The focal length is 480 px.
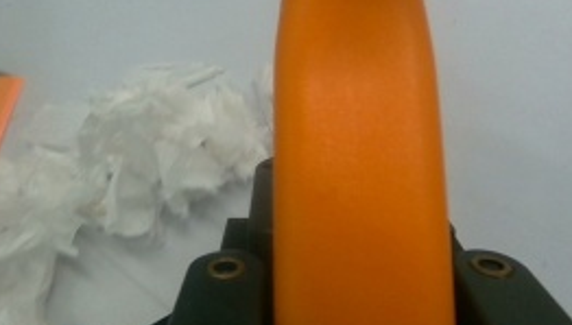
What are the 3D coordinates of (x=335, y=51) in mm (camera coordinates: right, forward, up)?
(8, 75, 18)

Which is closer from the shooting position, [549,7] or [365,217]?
[365,217]

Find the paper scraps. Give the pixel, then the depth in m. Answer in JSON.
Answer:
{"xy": [116, 166], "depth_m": 0.198}

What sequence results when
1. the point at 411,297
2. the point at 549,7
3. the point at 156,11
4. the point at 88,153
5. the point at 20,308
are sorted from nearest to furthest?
the point at 411,297, the point at 20,308, the point at 88,153, the point at 549,7, the point at 156,11

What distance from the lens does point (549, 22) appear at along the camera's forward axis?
0.237 metres

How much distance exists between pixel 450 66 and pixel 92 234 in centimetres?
18.8

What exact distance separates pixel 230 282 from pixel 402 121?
3.6 cm

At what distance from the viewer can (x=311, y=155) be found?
71 mm

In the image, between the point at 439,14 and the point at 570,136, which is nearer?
the point at 570,136

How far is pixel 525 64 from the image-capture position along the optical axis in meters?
0.225

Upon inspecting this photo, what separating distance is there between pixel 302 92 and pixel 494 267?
4.3 cm

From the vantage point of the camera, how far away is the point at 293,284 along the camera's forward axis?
0.224 ft

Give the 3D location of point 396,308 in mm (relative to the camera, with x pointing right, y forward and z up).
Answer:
(15, 65, -20)

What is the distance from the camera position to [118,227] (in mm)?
203

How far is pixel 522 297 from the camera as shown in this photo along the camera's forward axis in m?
0.069

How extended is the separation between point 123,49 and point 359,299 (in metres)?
0.260

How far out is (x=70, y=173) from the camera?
211 mm

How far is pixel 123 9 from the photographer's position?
1.003 feet
